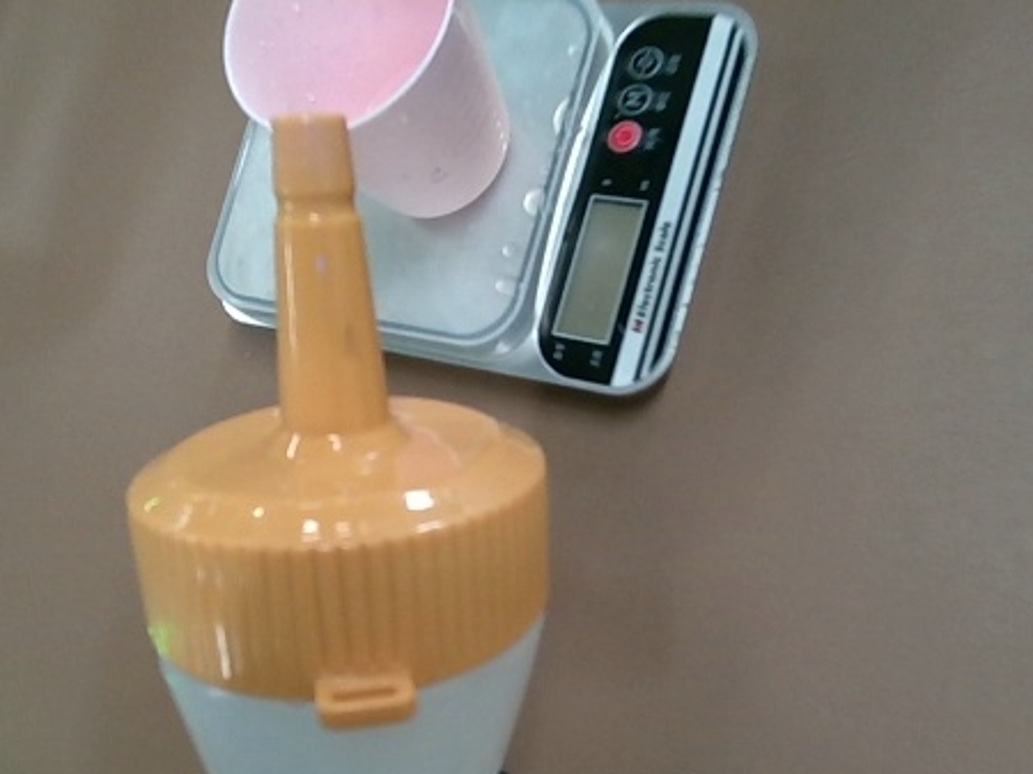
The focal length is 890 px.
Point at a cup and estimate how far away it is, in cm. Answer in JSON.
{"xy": [375, 60], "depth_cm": 26.2}
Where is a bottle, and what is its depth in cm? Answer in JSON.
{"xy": [340, 566], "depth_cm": 8.8}
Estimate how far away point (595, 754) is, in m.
0.322
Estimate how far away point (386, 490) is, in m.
0.094
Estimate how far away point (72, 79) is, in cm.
48.7
